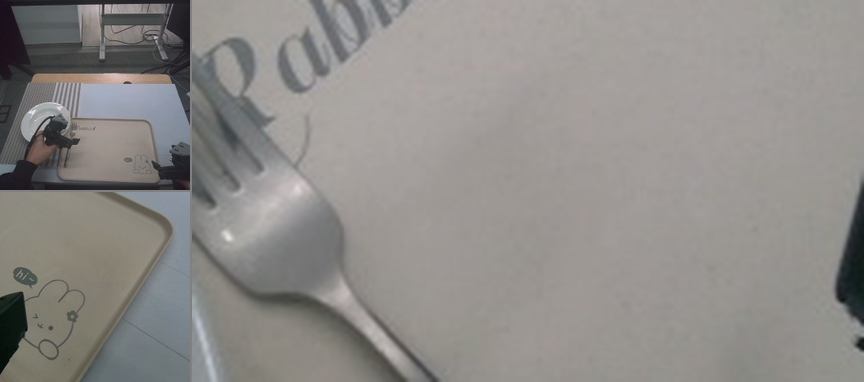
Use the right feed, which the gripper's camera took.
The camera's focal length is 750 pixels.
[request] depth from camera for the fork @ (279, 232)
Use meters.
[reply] around 0.140 m
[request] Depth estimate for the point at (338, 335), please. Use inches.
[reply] around 5.4 in
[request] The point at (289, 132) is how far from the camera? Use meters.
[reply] around 0.149 m
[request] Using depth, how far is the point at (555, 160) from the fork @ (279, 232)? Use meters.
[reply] around 0.060 m
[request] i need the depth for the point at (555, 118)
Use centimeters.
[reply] around 16.6 cm
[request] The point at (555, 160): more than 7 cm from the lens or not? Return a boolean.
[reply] true
